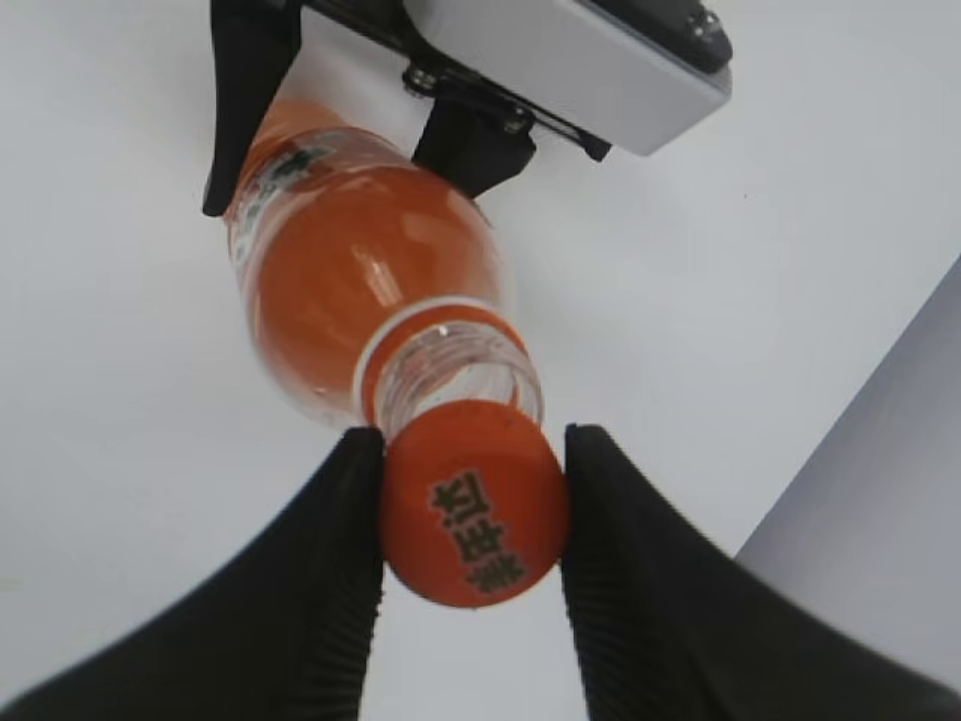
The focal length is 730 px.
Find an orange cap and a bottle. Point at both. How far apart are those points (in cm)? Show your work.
Orange cap: at (475, 503), depth ≈ 10.5 cm
Bottle: at (368, 266), depth ≈ 15.1 cm
Offset in the image plane ≈ 4.4 cm
Depth offset = 15.1 − 10.5 = 4.6 cm
Total distance = √(offset in the image plane² + depth offset²) = √(4.4² + 4.6²) = 6.4 cm
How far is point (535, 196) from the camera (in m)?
0.361
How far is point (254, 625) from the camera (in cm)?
6.9
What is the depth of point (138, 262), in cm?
31.1
